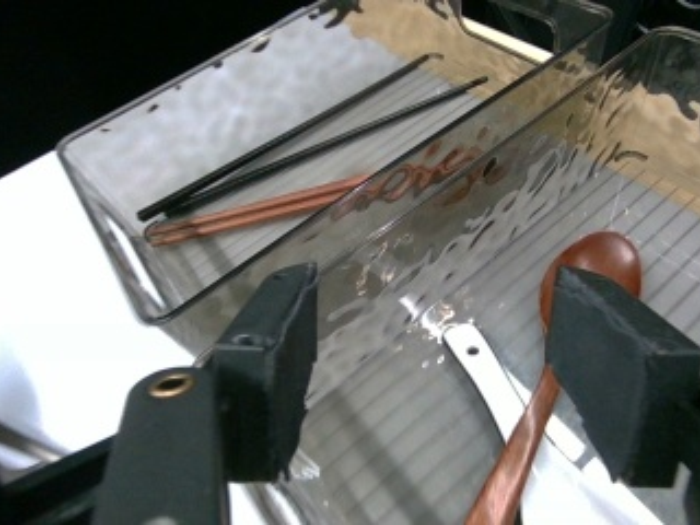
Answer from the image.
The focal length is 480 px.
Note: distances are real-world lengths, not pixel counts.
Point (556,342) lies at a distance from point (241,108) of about 27.0cm.
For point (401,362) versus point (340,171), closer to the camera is point (401,362).
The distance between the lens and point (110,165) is 28.9cm.
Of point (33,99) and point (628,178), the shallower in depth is point (628,178).
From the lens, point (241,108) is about 31.4cm away.
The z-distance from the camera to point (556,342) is 9.9cm.
